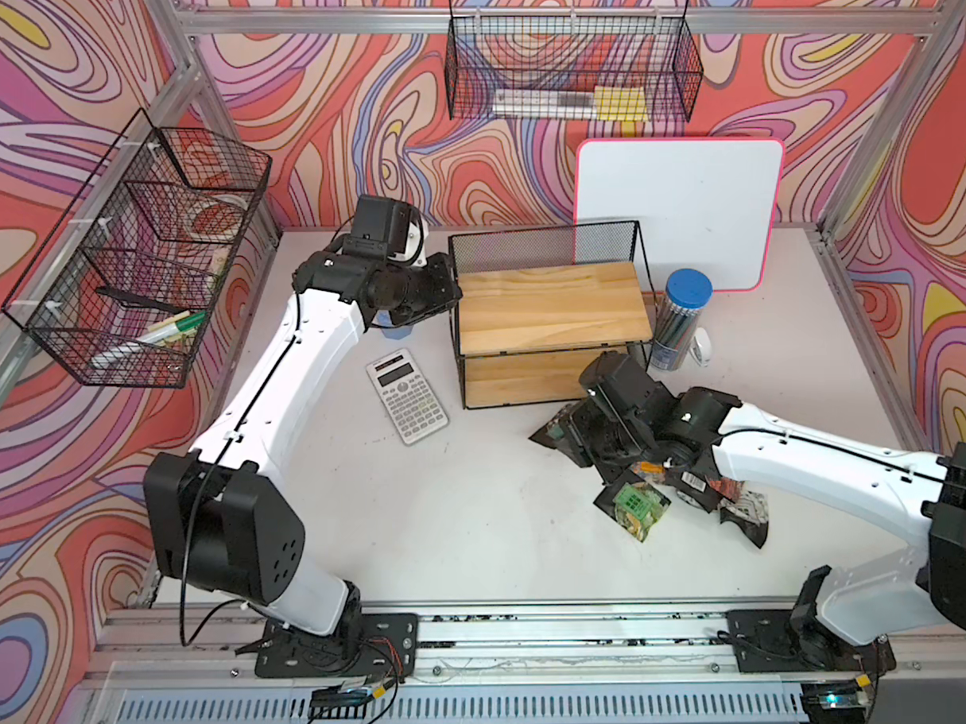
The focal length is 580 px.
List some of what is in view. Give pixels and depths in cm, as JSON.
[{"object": "white floral black tea bag", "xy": [751, 512], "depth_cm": 84.9}, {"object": "blue-lidded pencil tube", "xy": [686, 291], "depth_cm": 87.0}, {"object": "white strip box in basket", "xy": [514, 102], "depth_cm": 82.9}, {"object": "white board pink frame", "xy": [709, 206], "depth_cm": 99.2}, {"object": "white scientific calculator", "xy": [412, 408], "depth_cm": 95.0}]
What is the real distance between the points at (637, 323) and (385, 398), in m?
0.430
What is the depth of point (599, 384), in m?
0.631
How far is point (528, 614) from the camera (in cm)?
78.1
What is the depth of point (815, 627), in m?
0.648
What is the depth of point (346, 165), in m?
1.146
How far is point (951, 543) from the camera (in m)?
0.409
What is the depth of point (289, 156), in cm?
112.7
